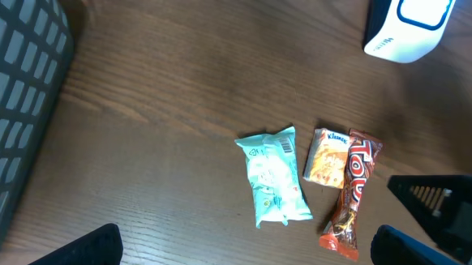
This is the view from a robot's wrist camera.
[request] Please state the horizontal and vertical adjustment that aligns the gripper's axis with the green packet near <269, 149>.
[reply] 3.1 centimetres right; 7.9 centimetres down
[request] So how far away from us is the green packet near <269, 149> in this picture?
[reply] 33.5 centimetres
